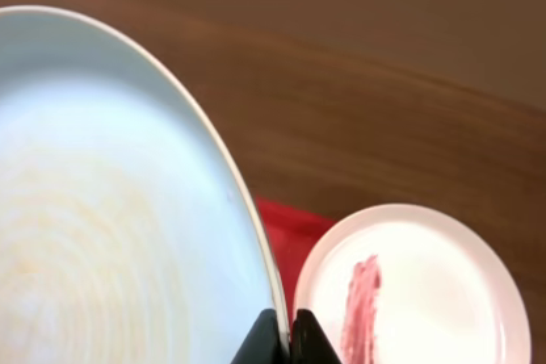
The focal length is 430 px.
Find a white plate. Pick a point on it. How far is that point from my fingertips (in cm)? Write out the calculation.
Where the fingertips would meet: pixel (285, 328), depth ~ 9.5 cm
White plate: pixel (452, 326), depth ~ 34.4 cm
Ahead = object depth - fingertip depth = 34.4 - 9.5 = 24.9 cm
Right of the fingertips ~ 13.5 cm
Down from the fingertips ~ 9.1 cm
Total distance = sqrt(ahead**2 + right**2 + down**2) = sqrt(24.9**2 + 13.5**2 + 9.1**2) = 29.8 cm
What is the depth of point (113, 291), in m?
0.13
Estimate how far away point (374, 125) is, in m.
0.46
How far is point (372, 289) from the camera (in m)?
0.35
